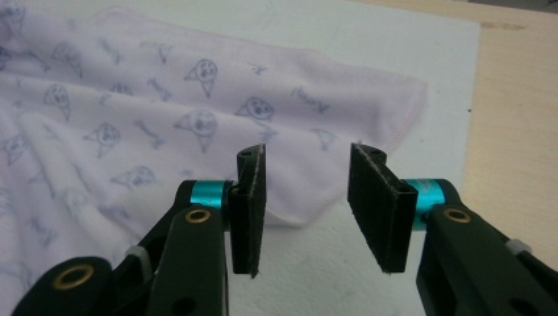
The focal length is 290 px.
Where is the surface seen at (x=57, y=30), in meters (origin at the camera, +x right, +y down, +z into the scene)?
(-0.179, -0.102, 0.230)

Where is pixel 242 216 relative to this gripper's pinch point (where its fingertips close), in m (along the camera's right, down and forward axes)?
(-0.018, 0.008, -0.039)

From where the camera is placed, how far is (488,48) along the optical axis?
0.281 m

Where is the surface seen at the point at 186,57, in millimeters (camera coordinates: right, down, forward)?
(-70, -76, 216)

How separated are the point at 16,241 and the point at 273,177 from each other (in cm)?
16.2

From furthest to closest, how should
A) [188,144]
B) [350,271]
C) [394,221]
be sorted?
[188,144]
[350,271]
[394,221]

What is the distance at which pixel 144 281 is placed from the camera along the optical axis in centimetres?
6.3

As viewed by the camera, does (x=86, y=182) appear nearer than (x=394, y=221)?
No

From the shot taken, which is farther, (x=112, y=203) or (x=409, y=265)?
(x=112, y=203)

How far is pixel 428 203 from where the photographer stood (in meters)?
0.075

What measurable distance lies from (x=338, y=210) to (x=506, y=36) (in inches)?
10.94

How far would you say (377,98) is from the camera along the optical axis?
0.214m

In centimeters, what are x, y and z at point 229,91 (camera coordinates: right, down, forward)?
(-3.6, -4.8, 21.0)

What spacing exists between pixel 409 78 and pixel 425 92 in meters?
0.018

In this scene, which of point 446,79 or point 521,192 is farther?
point 446,79

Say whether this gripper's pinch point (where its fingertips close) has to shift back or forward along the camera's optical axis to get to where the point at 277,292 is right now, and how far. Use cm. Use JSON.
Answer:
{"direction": "forward", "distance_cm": 3.6}

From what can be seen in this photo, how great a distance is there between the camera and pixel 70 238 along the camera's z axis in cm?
16.7

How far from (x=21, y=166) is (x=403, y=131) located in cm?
26.7

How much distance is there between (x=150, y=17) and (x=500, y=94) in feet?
1.164

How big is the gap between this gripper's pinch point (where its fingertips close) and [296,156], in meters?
0.082

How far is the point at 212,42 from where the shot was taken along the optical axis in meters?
0.264

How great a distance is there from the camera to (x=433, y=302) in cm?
6.7

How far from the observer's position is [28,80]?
22.6 centimetres

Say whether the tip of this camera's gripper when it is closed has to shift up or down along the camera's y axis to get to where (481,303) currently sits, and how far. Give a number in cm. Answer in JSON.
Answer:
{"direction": "down", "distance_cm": 1.8}

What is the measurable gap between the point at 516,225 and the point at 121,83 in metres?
0.292

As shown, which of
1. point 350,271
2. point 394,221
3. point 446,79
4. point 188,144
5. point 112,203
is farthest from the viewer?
point 446,79

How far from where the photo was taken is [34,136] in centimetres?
20.7
